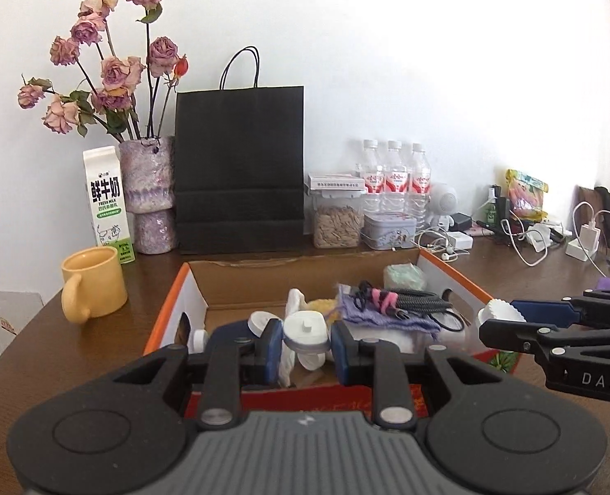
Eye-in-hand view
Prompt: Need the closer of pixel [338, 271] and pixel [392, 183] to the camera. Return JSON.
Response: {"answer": "pixel [338, 271]"}

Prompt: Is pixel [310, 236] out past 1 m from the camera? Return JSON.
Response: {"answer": false}

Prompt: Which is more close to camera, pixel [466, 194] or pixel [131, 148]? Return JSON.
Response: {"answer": "pixel [131, 148]"}

